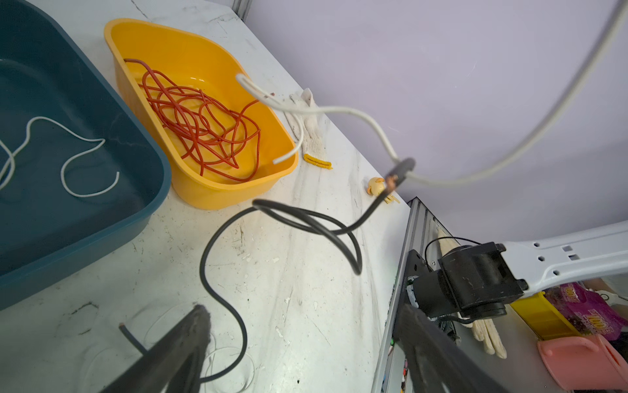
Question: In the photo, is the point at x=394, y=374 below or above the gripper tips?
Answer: Below

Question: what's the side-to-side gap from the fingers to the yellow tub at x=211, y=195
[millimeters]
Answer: Left 97 millimeters

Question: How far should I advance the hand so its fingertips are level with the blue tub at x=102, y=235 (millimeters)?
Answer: 58 millimeters

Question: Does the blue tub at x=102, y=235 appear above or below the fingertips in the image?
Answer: Above

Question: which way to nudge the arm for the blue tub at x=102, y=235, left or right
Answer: Left

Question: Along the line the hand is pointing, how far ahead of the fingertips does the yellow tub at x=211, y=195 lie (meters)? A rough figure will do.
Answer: 0.14 meters

